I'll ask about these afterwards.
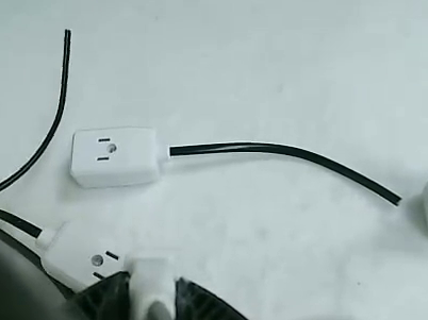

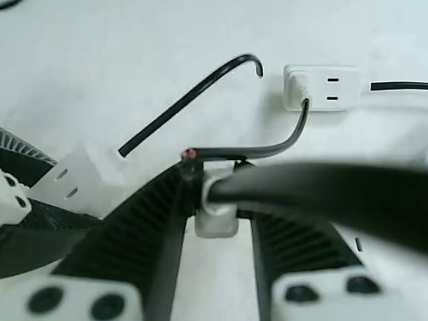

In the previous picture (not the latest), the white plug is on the left.
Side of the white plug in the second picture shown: right.
